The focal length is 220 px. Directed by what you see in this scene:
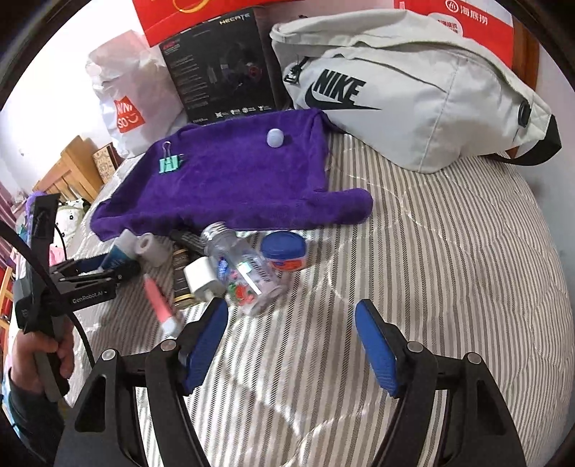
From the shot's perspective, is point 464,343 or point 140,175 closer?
point 464,343

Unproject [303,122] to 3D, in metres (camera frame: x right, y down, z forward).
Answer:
(0.017, -0.181, 0.293)

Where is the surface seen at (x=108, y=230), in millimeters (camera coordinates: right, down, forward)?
(-274, -21, 245)

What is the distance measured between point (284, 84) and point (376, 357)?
42.4 cm

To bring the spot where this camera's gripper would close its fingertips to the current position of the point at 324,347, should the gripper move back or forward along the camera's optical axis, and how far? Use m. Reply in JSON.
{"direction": "forward", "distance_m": 0.023}

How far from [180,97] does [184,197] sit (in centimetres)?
28.5

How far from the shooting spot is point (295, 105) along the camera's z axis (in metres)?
0.35

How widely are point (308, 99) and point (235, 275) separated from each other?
0.29 m

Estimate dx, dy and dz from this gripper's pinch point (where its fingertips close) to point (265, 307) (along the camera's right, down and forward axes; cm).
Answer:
(-2.3, 1.6, 4.8)

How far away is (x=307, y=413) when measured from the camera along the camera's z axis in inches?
4.90

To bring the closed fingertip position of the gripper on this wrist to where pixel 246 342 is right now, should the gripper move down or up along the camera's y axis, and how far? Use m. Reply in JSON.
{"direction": "down", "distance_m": 0.042}

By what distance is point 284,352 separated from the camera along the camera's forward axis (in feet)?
0.51

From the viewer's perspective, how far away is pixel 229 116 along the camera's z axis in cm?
40.0

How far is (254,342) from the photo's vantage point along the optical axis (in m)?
0.16

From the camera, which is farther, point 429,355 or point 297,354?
point 297,354

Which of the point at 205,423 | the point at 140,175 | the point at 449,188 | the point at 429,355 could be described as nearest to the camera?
the point at 429,355

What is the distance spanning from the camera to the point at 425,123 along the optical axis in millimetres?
174

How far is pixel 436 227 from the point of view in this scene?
0.19 meters

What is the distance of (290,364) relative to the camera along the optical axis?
0.15m

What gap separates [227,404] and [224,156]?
0.32m

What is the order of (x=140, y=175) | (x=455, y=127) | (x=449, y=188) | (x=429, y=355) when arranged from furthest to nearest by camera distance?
(x=140, y=175)
(x=449, y=188)
(x=455, y=127)
(x=429, y=355)

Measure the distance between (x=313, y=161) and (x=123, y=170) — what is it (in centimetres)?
48.9

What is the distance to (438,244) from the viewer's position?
181 millimetres

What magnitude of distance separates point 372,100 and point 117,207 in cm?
39.7

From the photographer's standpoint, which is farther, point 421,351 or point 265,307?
point 265,307

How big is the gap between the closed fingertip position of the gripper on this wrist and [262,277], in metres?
0.04

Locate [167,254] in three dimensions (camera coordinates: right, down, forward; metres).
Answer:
(-0.145, 0.011, 0.227)
